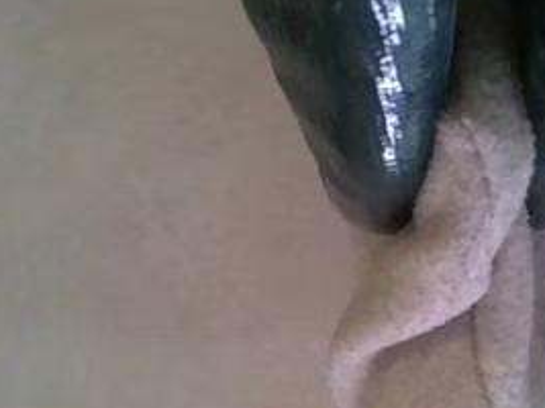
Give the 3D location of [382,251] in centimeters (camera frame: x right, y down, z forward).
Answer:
(1.1, 0.5, 7.9)

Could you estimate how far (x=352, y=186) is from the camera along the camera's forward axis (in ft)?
0.243

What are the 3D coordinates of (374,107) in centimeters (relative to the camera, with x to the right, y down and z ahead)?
(0.8, -0.8, 6.5)

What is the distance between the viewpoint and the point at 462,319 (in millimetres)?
81

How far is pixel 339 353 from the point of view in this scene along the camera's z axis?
8.2cm

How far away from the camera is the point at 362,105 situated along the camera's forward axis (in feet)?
0.212

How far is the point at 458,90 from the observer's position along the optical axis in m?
0.068

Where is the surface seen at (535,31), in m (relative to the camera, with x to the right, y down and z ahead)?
(0.020, -0.013, 0.063)

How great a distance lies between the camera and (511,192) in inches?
2.68

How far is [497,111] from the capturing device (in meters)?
0.067

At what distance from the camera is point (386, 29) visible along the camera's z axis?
0.195ft

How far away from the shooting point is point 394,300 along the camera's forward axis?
0.243 ft
